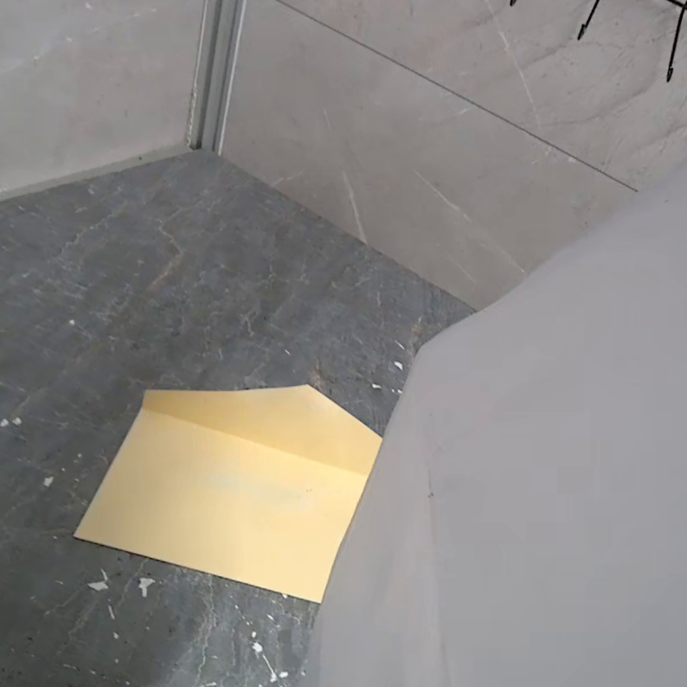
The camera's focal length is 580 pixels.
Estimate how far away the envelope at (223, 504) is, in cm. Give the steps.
Actual span ≈ 12.9 cm
Endpoints: (205, 572), (255, 389)
Apparent span = sqrt((255 - 205)^2 + (572 - 389)^2) = 190 px
Distance = focal length * actual span / apparent span = 580 * 12.9 / 190 = 39.4 cm
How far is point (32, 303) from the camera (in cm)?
46.2
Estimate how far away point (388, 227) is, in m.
0.773
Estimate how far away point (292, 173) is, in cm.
79.6
